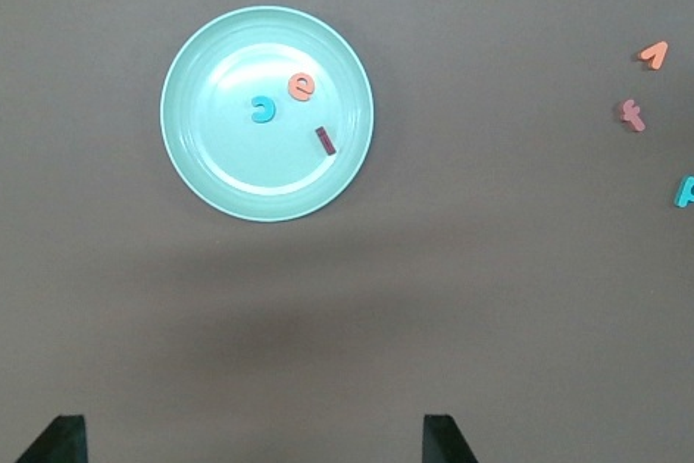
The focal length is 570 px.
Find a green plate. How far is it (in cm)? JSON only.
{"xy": [256, 169], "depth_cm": 55.4}
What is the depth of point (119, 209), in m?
0.567
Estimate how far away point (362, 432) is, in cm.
60.6
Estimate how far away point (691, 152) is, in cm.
55.8
